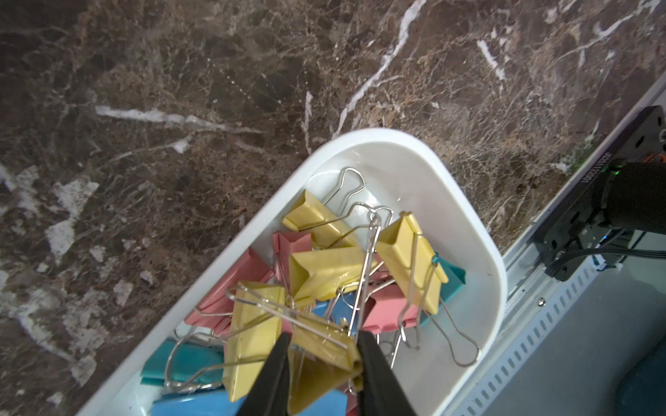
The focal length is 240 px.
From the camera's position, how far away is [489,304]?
0.156m

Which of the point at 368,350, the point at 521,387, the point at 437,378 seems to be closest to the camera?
the point at 368,350

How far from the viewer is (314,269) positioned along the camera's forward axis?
12.2 centimetres

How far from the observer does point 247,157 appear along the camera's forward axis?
150 millimetres

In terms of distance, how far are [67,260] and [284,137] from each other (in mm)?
139

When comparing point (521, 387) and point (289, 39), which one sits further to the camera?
point (521, 387)

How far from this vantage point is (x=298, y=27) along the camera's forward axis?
14.7cm

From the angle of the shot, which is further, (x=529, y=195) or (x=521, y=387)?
(x=521, y=387)

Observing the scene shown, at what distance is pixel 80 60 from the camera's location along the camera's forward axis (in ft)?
0.384

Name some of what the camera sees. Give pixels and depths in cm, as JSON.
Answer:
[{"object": "yellow binder clip", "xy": [317, 366], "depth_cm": 7.5}]

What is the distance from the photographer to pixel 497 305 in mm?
153

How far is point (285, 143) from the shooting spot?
0.156 meters

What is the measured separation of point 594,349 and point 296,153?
0.447 meters

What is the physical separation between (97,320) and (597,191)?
427 millimetres

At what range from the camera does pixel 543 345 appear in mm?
284

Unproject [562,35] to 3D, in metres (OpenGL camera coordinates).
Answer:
(0.200, 0.141, -0.216)

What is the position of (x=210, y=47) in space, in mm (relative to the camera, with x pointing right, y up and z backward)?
(-70, 85, -134)

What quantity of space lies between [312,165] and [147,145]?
10.4cm
